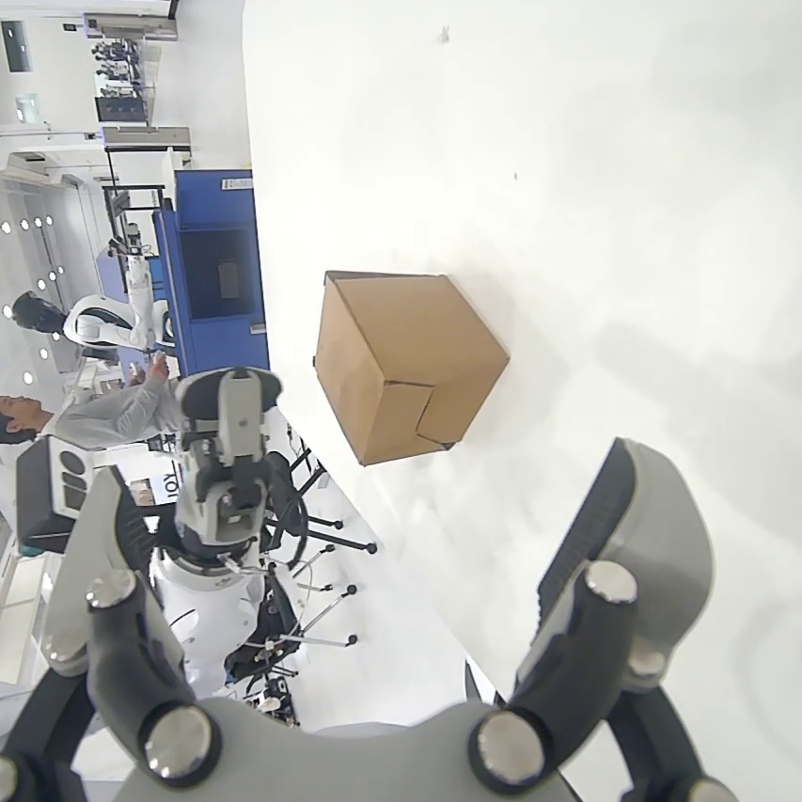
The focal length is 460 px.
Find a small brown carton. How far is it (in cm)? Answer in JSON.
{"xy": [407, 364], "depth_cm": 24.6}
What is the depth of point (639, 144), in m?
0.172
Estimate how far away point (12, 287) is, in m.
5.787
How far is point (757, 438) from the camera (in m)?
0.155
